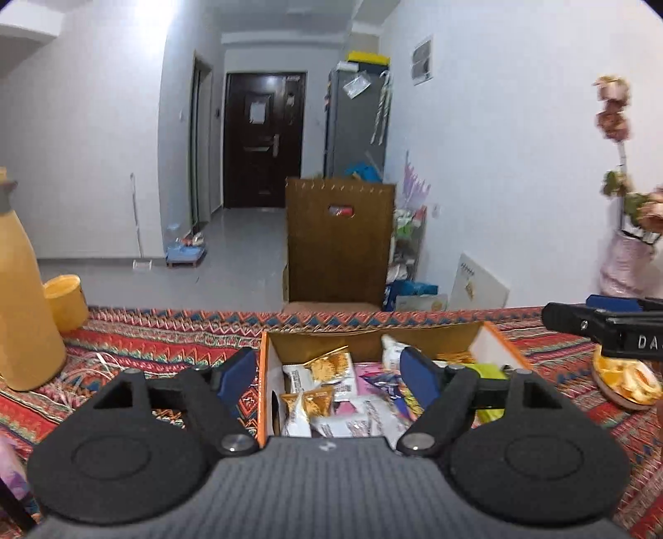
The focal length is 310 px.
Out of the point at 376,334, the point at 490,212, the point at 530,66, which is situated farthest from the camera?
the point at 490,212

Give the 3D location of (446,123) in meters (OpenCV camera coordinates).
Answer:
(0.668, -0.873, 1.526)

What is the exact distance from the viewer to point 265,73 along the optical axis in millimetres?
3687

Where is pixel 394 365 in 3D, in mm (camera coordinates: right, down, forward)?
(80, 110, 365)

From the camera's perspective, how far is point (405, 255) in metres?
2.051

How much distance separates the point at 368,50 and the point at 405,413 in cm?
366.2

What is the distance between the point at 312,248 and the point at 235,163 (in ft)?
12.225

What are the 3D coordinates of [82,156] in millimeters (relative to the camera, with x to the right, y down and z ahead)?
(-2162, -1048, 1911)

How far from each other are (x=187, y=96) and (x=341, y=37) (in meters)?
2.347

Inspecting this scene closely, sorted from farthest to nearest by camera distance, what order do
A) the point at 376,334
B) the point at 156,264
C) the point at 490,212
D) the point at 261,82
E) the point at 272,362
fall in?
the point at 261,82 → the point at 156,264 → the point at 490,212 → the point at 376,334 → the point at 272,362

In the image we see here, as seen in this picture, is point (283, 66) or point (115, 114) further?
point (283, 66)

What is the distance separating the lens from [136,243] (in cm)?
232.8

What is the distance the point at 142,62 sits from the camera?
1701mm

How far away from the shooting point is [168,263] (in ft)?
7.973

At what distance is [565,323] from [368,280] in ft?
3.232

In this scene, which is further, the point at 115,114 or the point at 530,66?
the point at 115,114

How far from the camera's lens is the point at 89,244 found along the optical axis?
224.1 cm

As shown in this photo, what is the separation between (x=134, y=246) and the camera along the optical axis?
7.666 feet

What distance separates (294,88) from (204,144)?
1.567m

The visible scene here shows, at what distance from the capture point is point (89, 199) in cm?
207.9

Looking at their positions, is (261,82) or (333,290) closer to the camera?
(333,290)

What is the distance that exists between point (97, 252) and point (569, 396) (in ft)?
10.558

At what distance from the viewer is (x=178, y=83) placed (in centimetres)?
219.4
